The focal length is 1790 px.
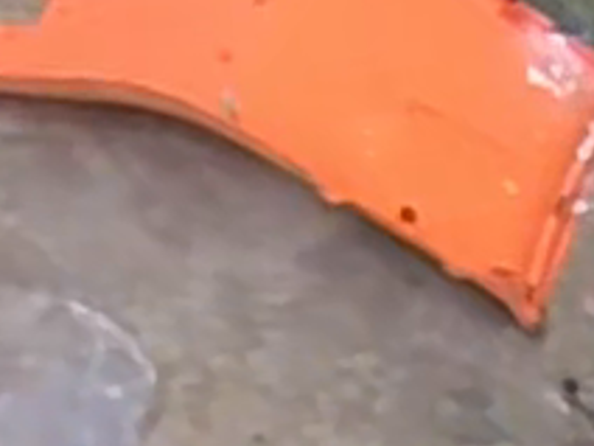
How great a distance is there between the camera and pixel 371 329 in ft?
4.41

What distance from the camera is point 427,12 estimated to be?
1.36 meters

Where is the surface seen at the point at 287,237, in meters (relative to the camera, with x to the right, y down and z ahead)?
(-0.008, 0.011, 1.360)

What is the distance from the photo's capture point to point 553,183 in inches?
54.10

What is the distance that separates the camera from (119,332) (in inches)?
52.74

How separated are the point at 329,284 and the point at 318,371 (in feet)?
0.22

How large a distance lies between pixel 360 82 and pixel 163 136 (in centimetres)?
15.3

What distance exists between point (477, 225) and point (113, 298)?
0.913ft

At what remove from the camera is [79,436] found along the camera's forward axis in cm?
126.6

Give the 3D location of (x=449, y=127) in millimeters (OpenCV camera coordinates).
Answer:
(114, -71, 1364)

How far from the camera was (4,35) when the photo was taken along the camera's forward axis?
135.2 centimetres

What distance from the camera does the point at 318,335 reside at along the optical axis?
1.34m

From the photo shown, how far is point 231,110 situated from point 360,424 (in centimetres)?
25.1

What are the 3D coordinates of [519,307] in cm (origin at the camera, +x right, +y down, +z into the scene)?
(16.7, 6.4, 136.1)

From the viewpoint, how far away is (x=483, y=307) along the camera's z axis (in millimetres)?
1355

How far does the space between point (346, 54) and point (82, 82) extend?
0.653ft

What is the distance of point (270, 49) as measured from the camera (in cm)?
133.7
